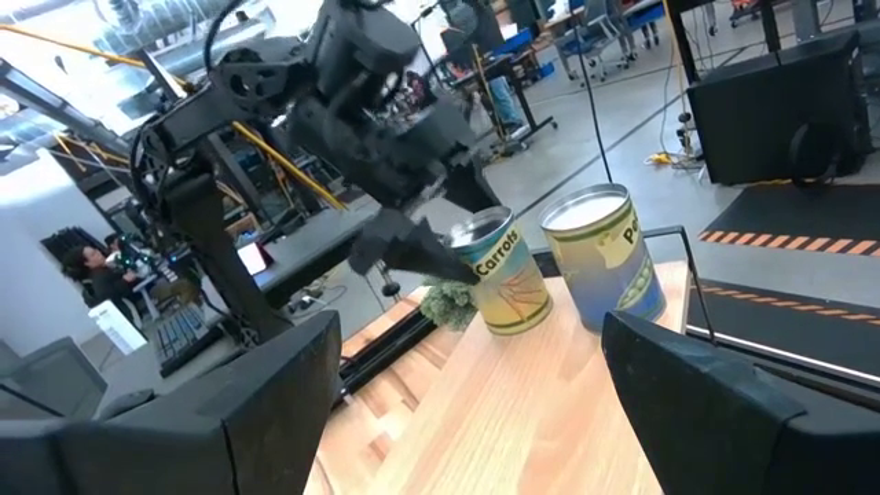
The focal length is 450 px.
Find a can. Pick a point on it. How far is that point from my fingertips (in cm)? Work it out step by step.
Where the fingertips would meet: at (479, 326), depth ~ 10.9 cm
Can: at (512, 297), depth ~ 38.9 cm
Ahead = object depth - fingertip depth = 38.9 - 10.9 = 28.0 cm
Right of the fingertips ~ 5.6 cm
Down from the fingertips ~ 2.2 cm
Straight-line distance = sqrt(ahead**2 + right**2 + down**2) = sqrt(28.0**2 + 5.6**2 + 2.2**2) = 28.6 cm
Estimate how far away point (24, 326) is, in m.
3.749
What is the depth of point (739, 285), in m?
1.682
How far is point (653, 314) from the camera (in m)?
0.329
